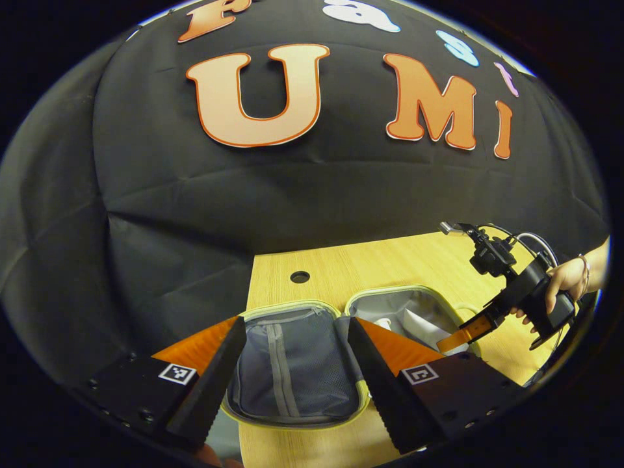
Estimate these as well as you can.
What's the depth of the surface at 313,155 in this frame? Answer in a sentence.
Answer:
In this image, the depth of the surface at 313,155 is roughly 0.484 m.
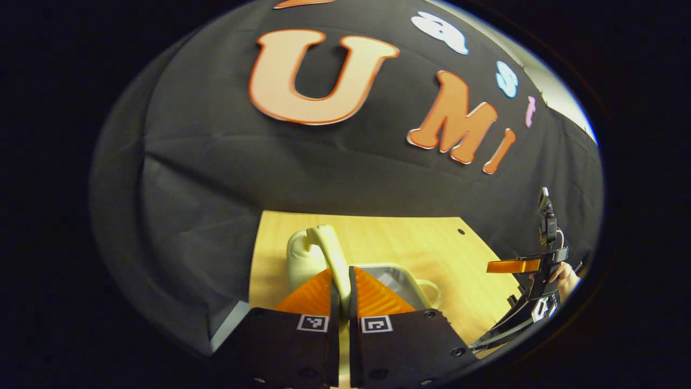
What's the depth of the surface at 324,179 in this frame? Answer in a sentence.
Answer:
In this image, the depth of the surface at 324,179 is roughly 0.548 m.
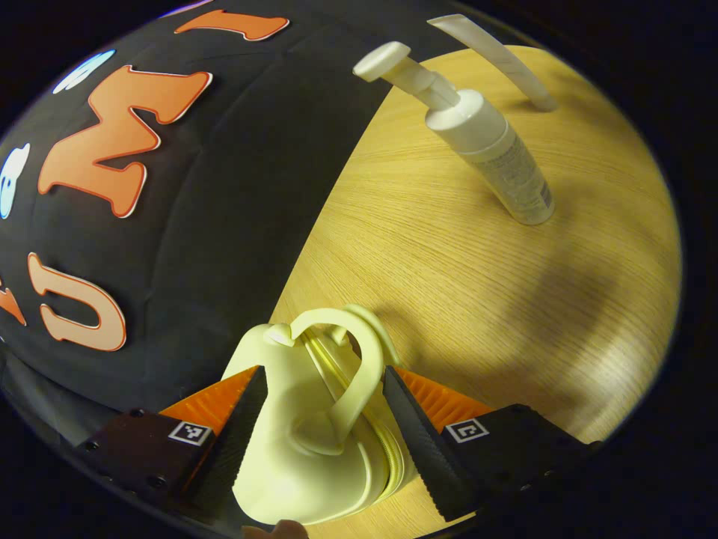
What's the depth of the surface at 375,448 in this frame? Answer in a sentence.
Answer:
In this image, the depth of the surface at 375,448 is roughly 0.114 m.
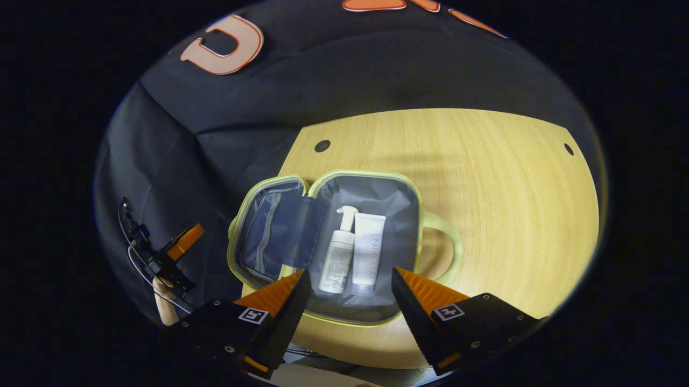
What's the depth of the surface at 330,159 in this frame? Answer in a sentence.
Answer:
In this image, the depth of the surface at 330,159 is roughly 0.441 m.
